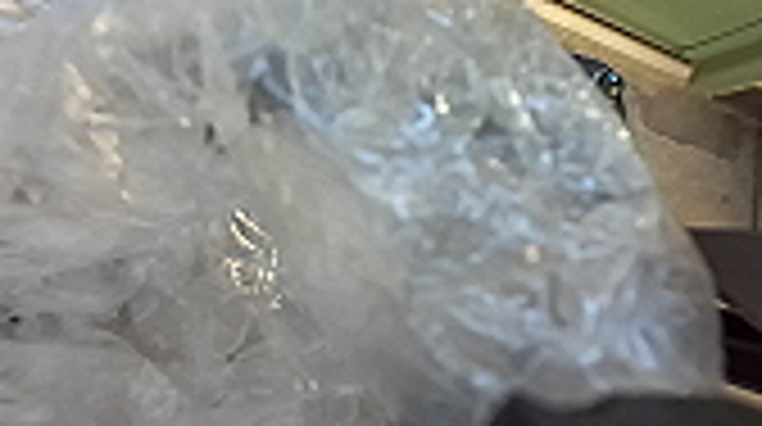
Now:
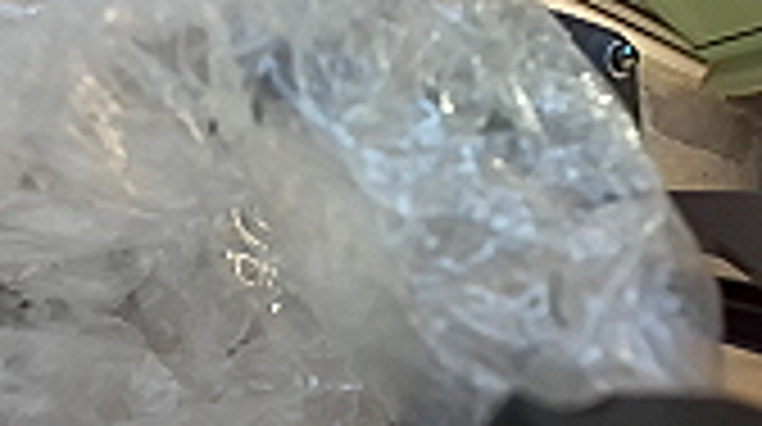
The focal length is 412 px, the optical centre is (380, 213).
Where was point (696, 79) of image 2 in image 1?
[682, 79]
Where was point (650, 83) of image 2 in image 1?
[637, 83]
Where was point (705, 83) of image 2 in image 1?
[691, 83]
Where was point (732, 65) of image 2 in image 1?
[716, 64]
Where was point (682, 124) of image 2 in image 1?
[672, 123]
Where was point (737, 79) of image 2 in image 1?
[722, 77]
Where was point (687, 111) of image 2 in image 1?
[675, 110]
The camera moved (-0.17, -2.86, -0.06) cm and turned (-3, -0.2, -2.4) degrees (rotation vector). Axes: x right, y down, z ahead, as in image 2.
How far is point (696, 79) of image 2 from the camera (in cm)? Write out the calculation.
Same point in image 1: (682, 79)
Lens distortion: small
Corrected for the turn = (682, 79) rotated by (3, 0.2, 2.4) degrees = (696, 68)
Shift in y = 68 - 79 = -11 px
Pixels from centre = 68 - 213 = -145 px
Depth = (focal length · move down - pixels from centre · move ahead) / shift = (412 · (-2.86) - (-145) · (-0.06)) / (-11) = (-1178.32 - 8.7) / (-11) = -1187.02 / (-11) = 107.9 cm
